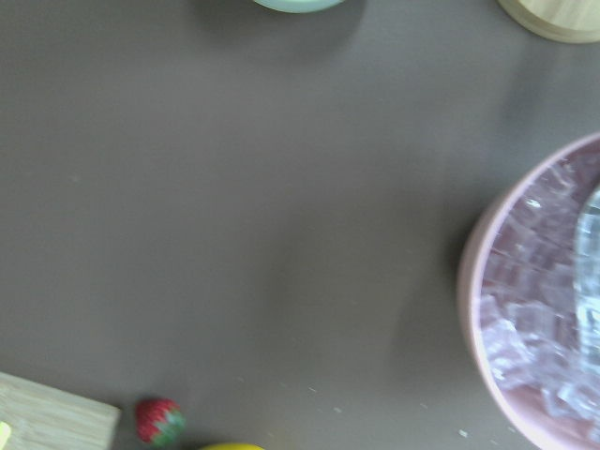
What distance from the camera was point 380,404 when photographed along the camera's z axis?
33.1 cm

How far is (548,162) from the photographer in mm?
239

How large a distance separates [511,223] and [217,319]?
0.735 ft

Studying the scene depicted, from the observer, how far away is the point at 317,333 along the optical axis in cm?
33.1

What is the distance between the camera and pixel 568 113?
1.091 feet

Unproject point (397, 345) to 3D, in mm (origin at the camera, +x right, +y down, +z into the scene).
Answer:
(74, 93, 332)

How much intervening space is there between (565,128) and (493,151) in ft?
0.19

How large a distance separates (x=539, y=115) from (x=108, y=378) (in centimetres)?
38.6

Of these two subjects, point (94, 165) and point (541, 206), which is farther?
point (94, 165)

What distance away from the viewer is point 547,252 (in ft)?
0.96

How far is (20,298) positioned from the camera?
329mm

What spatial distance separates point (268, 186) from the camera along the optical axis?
331mm

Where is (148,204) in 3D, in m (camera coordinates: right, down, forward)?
(-0.116, -0.014, 0.330)

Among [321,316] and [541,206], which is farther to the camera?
[321,316]

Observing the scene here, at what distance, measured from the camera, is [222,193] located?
331 mm

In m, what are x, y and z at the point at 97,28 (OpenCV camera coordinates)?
(-0.155, -0.149, 0.329)

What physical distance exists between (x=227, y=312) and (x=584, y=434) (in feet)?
0.81

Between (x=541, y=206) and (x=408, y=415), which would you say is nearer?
(x=541, y=206)

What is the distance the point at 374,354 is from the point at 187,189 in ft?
0.62

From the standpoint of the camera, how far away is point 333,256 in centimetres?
33.1

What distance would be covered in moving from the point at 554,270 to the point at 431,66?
172mm
